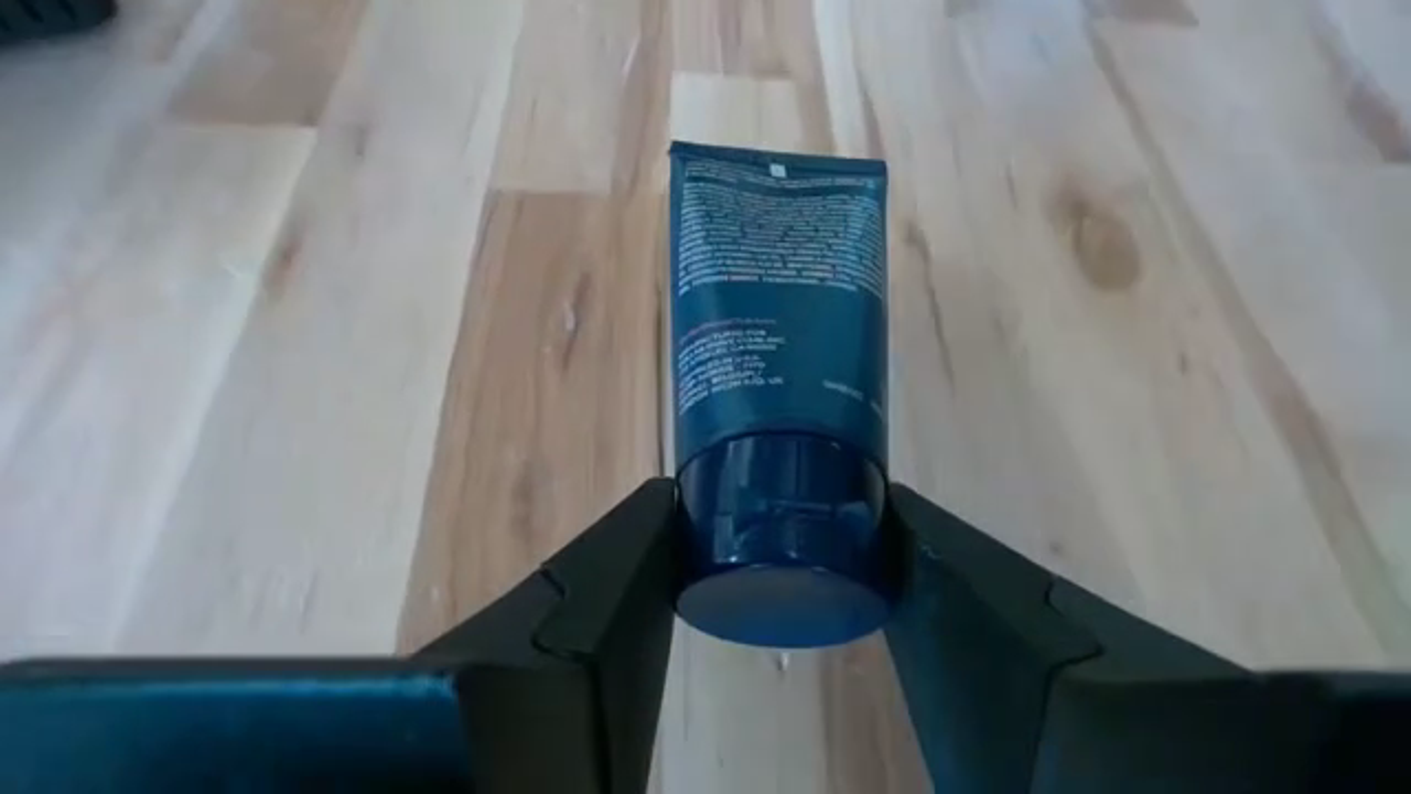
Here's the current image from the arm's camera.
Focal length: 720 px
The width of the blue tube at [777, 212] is 31mm.
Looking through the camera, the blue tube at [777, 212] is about 129mm away.
